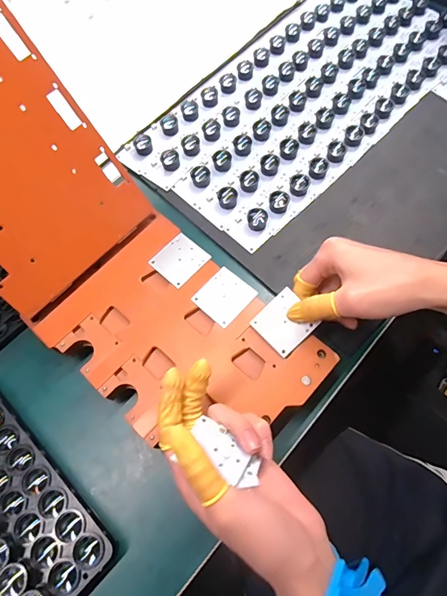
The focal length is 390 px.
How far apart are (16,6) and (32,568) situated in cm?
72.8

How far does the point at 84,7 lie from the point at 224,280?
0.519 metres

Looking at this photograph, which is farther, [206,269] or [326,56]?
[326,56]

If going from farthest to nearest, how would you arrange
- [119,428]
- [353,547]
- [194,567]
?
[353,547] → [119,428] → [194,567]

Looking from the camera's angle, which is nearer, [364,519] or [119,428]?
[119,428]

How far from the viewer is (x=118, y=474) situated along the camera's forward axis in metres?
0.342

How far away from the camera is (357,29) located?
555 mm

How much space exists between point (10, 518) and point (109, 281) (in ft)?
0.705

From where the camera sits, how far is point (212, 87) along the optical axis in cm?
50.3

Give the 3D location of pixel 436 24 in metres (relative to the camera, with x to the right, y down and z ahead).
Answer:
(0.288, -0.371, 0.529)

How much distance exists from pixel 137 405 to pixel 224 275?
0.144 metres

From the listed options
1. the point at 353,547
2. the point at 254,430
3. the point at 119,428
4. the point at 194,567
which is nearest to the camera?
the point at 254,430

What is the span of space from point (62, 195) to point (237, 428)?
0.834 ft

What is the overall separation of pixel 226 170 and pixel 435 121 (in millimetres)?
281

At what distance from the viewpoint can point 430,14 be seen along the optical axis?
1.824ft

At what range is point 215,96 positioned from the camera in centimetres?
50.4

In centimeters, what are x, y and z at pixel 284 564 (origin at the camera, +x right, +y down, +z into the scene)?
(3.6, 15.7, 23.0)

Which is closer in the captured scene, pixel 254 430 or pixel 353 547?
pixel 254 430

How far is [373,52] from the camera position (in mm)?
535

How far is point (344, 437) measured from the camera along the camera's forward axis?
466mm

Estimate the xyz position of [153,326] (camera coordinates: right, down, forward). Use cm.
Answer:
(-6.5, 2.7, 36.4)

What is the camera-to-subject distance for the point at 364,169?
463mm

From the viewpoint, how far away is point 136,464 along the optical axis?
346 mm
